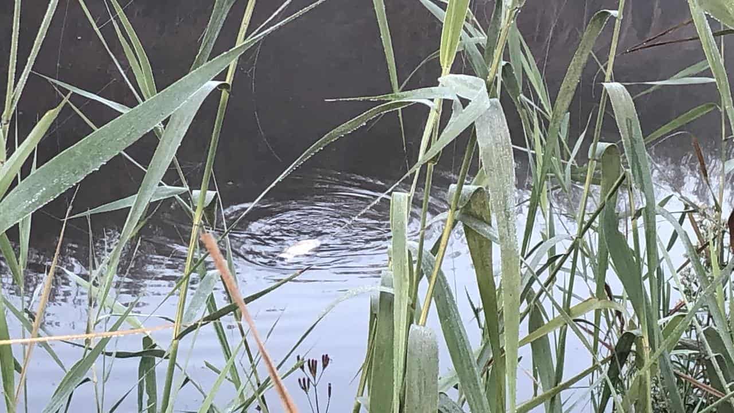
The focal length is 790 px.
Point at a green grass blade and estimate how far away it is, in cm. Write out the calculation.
Location: (562, 109)
Edge pixels: (523, 250), (602, 10)
Apparent size = √((602 - 523)² + (250 - 10)²) = 253 px
Actual size ≈ 35.9 cm
Distance = focal length · actual size / apparent size = 790 · 35.9 / 253 = 112.1 cm
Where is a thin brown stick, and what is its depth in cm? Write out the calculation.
Location: (43, 301)
Edge pixels: (15, 402), (77, 187)
Apparent size = √((77 - 15)² + (402 - 187)²) = 224 px
Actual size ≈ 29.4 cm
Distance = focal length · actual size / apparent size = 790 · 29.4 / 224 = 103.7 cm
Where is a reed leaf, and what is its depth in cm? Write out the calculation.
Location: (504, 222)
Edge pixels: (493, 99), (513, 410)
Apparent size = √((513 - 493)² + (410 - 99)²) = 312 px
Actual size ≈ 32.7 cm
Distance = focal length · actual size / apparent size = 790 · 32.7 / 312 = 82.8 cm
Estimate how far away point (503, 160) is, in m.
0.841
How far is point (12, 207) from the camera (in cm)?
73.5
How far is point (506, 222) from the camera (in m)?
0.811
